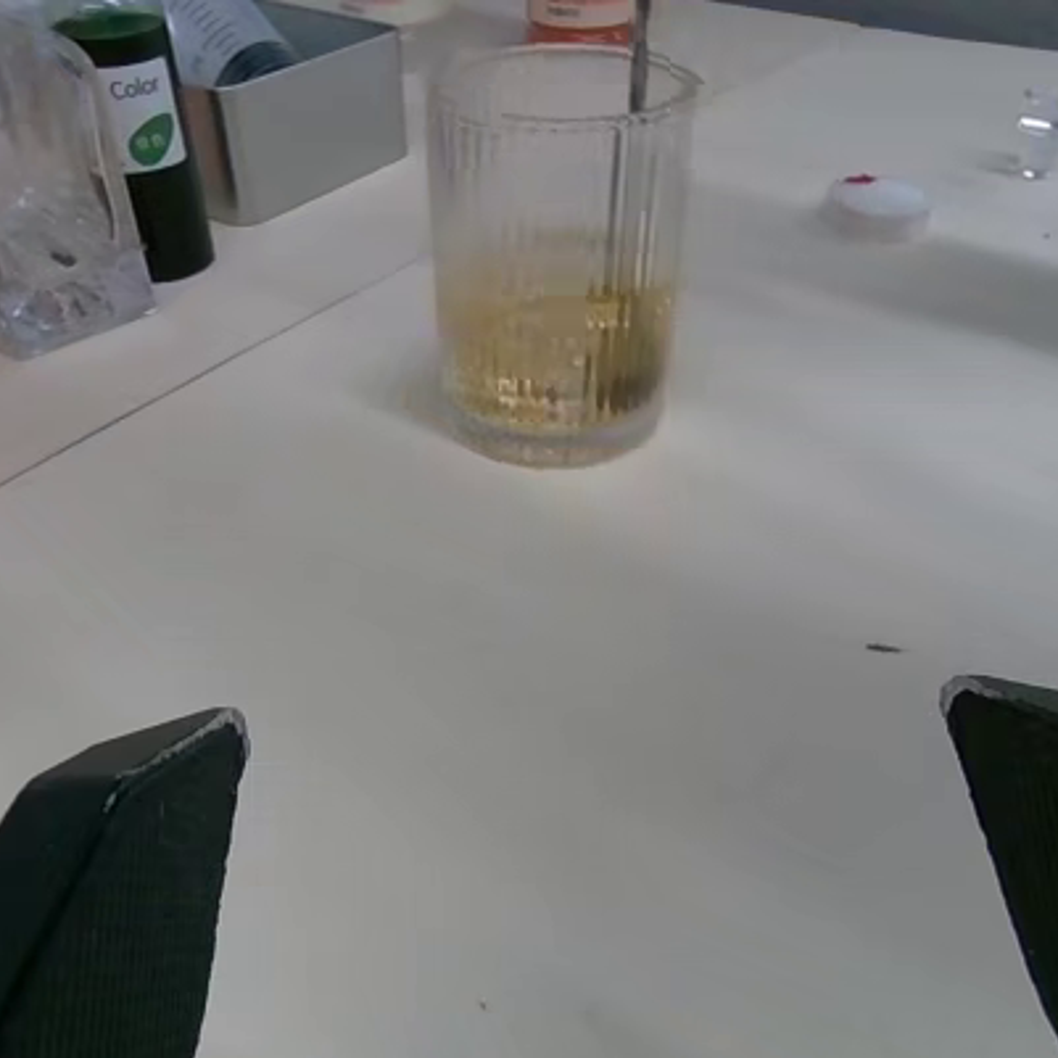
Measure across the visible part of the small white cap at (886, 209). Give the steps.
Real span ≈ 4.0 cm
Opposite edges: (827, 202), (929, 215)
Span in the image = √((929 - 827)² + (215 - 202)²) = 103 px
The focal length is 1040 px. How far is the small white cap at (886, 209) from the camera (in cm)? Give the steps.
Depth = focal length · real span / span in the image = 1040 · 4.0 / 103 = 40.4 cm
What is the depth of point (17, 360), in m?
0.357
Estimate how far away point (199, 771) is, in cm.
8.8
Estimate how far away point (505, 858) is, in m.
0.203
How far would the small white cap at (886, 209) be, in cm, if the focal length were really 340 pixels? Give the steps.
Depth = focal length · real span / span in the image = 340 · 4.0 / 103 = 13.2 cm
